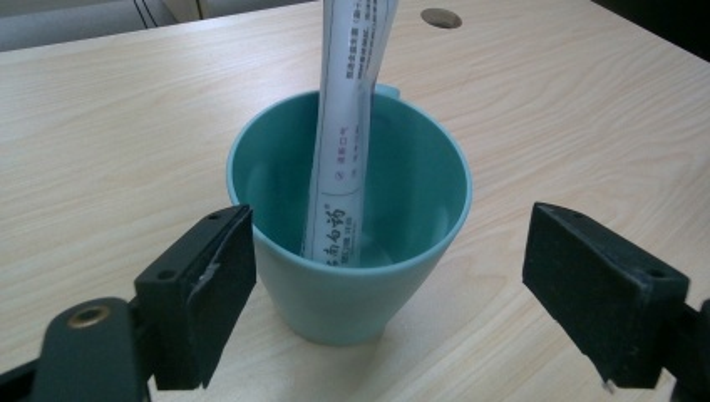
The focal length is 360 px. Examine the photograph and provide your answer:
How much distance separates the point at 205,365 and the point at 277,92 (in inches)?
10.66

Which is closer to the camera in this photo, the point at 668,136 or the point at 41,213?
the point at 41,213

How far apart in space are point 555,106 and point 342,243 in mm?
293

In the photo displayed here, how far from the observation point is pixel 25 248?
0.20m

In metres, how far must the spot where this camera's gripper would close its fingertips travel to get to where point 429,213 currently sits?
0.05

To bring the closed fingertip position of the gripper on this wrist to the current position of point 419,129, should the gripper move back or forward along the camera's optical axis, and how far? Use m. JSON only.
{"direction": "forward", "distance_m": 0.039}

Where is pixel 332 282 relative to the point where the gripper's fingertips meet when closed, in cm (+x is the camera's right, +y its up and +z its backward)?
(-1.6, -1.6, 0.7)

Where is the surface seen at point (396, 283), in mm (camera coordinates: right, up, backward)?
(13, -26, -114)

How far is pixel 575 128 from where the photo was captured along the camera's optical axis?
12.65 inches

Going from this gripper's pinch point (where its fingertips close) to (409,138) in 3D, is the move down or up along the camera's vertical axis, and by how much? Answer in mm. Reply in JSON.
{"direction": "up", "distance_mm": 35}

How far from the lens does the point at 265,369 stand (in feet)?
0.58

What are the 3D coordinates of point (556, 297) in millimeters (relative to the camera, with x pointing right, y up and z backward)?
(48, -23, -86)

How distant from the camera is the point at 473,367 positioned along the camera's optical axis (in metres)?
0.19

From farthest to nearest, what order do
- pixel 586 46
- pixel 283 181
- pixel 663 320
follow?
pixel 586 46 > pixel 283 181 > pixel 663 320

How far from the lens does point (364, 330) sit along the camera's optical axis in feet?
0.53

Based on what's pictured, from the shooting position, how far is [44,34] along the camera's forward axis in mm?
1253

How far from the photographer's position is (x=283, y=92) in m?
0.31

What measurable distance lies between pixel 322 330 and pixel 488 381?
0.09m

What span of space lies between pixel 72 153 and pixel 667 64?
1.933 feet

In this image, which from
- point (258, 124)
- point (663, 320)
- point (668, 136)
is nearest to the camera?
point (663, 320)

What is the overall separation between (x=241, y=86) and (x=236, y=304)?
264mm

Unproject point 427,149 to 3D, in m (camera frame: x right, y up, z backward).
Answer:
(0.031, 0.022, -0.154)

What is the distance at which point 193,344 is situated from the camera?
6.6 centimetres

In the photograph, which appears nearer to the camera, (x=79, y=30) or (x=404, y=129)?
(x=404, y=129)

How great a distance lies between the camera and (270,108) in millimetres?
141

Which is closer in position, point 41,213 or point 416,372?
point 416,372

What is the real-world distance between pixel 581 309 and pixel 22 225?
0.28 metres
